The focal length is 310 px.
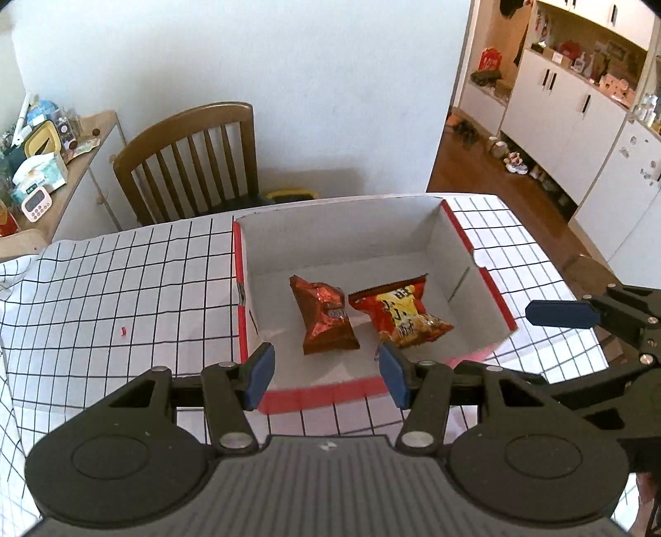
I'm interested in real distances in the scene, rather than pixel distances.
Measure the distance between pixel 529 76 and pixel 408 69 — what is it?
1547 millimetres

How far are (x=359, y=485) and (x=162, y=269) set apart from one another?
1.566 ft

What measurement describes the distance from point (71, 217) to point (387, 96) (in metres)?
1.11

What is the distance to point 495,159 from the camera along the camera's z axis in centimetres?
214.8

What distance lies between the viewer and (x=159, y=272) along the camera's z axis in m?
0.44

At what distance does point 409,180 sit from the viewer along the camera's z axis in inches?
55.08

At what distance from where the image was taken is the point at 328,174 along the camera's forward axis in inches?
50.02

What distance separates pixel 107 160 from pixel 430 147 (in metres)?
1.29

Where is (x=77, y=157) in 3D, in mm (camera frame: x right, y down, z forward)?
(-724, -341, 626)

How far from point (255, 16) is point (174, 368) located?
97.2 centimetres

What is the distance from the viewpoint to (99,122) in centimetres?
73.6

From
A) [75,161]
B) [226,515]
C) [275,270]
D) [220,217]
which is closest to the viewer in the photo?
[226,515]

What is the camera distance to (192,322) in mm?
391

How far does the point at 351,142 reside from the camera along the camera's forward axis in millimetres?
1166

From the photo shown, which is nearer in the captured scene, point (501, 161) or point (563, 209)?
point (563, 209)

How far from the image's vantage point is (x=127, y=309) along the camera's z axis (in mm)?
394

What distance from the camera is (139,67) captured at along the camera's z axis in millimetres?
689

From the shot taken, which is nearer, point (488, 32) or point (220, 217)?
point (220, 217)

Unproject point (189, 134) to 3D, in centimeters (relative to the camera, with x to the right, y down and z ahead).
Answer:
(-40.7, -41.4, 78.0)

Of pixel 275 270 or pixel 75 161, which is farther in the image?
pixel 75 161

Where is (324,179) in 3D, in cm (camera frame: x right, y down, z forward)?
(-1.2, -41.2, 128.6)

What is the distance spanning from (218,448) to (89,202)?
876 mm

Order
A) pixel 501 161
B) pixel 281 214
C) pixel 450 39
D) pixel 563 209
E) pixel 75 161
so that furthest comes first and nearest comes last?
pixel 501 161
pixel 563 209
pixel 450 39
pixel 75 161
pixel 281 214
